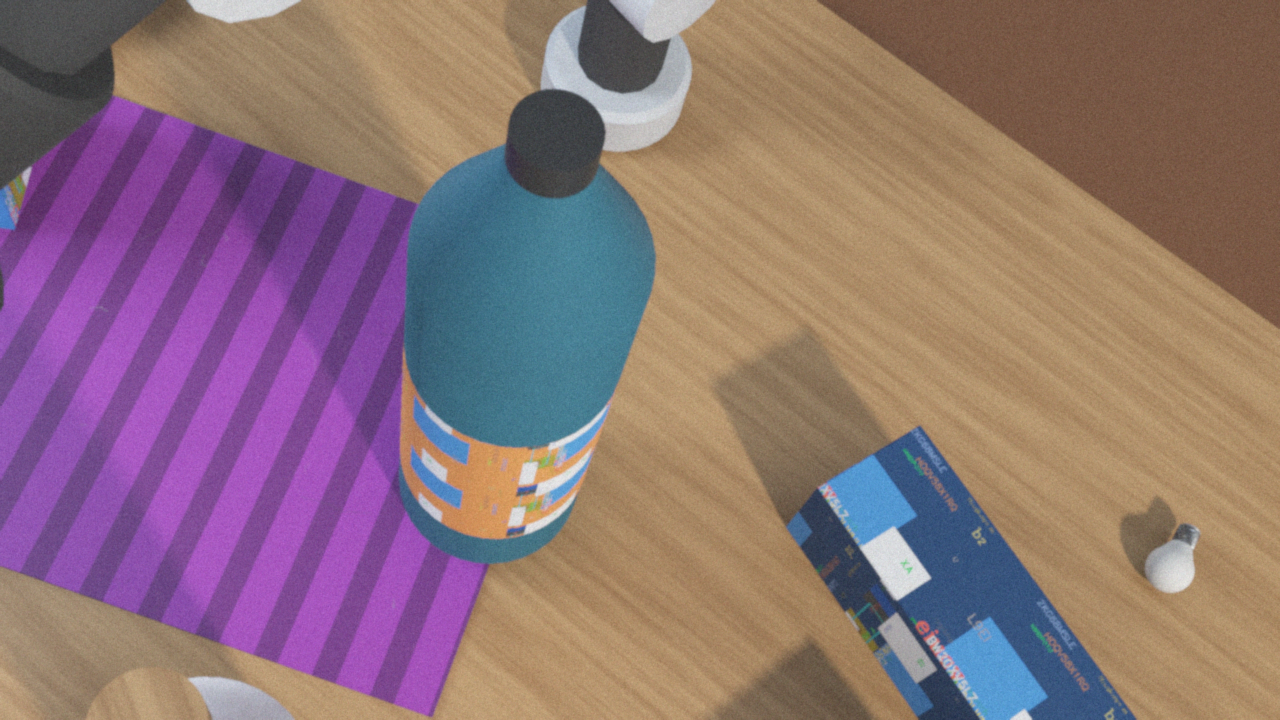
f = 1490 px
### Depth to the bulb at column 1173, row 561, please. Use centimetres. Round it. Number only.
75

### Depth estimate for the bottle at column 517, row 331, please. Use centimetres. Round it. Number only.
50

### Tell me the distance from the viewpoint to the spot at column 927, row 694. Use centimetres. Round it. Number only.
70

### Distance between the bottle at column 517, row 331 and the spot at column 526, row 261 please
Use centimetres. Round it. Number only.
3

